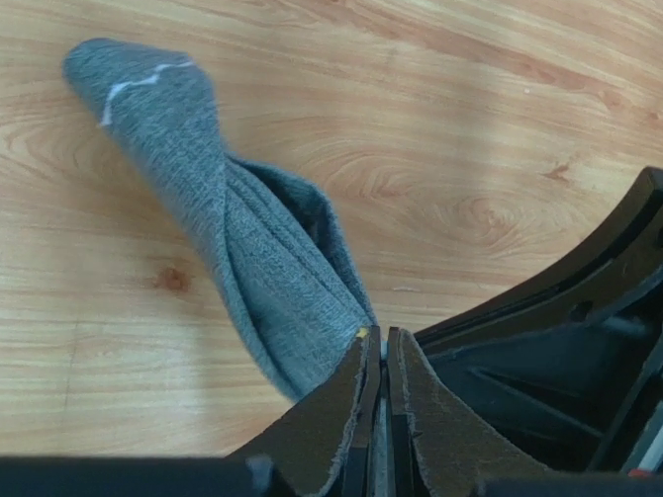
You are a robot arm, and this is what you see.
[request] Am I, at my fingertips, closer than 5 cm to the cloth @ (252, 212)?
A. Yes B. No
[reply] B. No
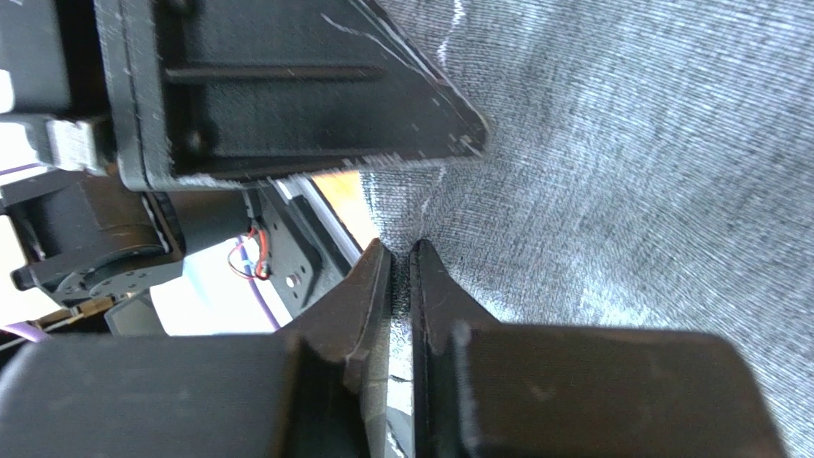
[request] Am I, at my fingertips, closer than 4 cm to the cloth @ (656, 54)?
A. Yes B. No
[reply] B. No
